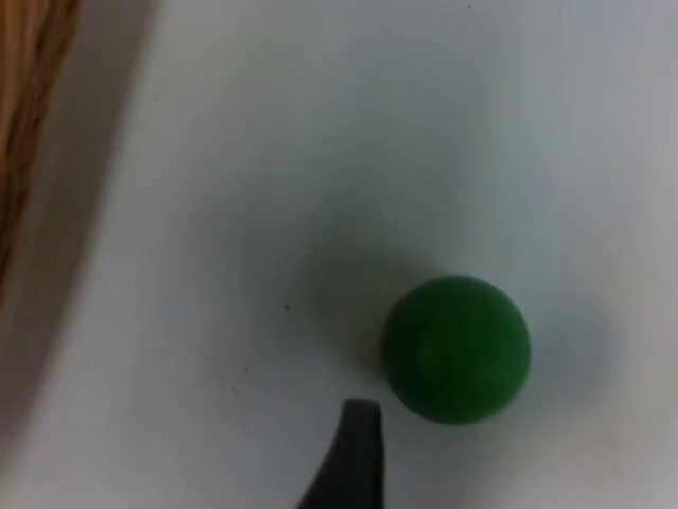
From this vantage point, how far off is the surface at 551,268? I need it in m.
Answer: 0.215
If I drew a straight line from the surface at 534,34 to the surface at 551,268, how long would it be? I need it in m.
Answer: 0.082
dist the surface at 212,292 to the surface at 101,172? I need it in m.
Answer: 0.057
